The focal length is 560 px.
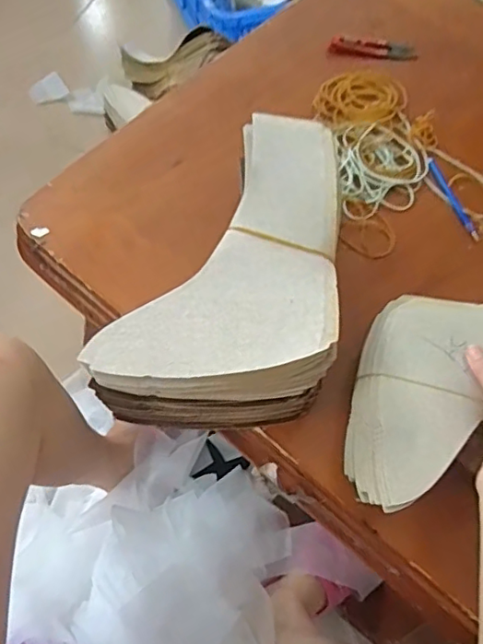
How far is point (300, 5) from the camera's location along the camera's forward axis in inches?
28.75

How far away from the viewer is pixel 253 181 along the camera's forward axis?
18.57 inches

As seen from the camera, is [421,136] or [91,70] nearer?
[421,136]

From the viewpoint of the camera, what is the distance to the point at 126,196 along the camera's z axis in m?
0.584

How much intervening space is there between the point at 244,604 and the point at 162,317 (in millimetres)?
365

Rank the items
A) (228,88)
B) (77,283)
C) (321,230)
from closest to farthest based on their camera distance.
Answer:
1. (321,230)
2. (77,283)
3. (228,88)

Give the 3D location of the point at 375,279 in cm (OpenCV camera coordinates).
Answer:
(12.5, -3.7, 54.2)

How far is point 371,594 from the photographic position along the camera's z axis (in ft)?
2.288

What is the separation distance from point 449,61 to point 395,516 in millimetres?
536

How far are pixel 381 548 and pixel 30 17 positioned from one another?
1555 mm

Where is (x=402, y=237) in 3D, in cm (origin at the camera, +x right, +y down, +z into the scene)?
(15.7, -8.1, 57.5)

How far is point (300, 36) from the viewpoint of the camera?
0.696 metres

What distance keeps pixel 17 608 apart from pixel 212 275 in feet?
1.649

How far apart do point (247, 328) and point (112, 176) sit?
10.82 inches

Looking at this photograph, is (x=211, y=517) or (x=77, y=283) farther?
(x=211, y=517)

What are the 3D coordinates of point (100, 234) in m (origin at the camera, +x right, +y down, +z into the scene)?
(-0.142, -0.086, 0.571)

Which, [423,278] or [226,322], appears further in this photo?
[423,278]

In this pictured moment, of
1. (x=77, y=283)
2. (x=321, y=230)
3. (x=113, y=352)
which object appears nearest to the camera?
(x=113, y=352)

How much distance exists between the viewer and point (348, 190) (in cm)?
59.3

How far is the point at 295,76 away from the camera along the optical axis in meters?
0.666

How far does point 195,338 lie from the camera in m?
0.402

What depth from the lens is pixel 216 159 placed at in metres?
0.607

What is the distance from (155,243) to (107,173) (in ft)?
0.280
